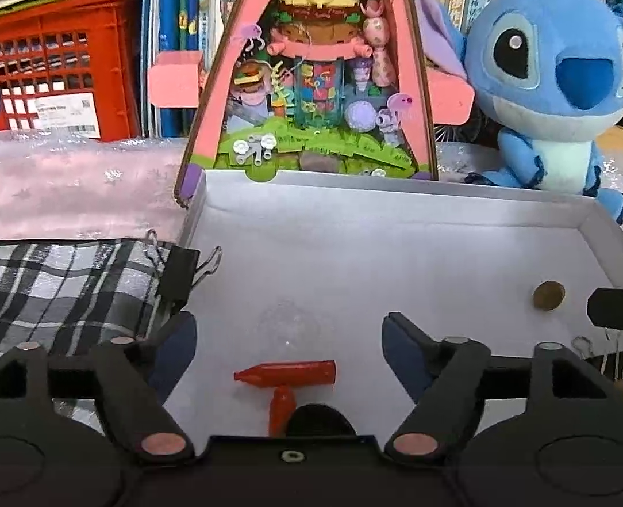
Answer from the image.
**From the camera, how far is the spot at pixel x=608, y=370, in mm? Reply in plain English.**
The range from the camera to the spot at pixel x=608, y=370 is 190 mm.

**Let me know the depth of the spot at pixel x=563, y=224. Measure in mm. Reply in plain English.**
Measured from the camera, the spot at pixel x=563, y=224 is 299 mm away.

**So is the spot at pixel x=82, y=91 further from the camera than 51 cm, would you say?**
No

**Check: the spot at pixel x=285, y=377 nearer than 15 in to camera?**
Yes

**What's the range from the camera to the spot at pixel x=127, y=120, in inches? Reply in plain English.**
In camera coordinates, the spot at pixel x=127, y=120 has a depth of 12.8 in.

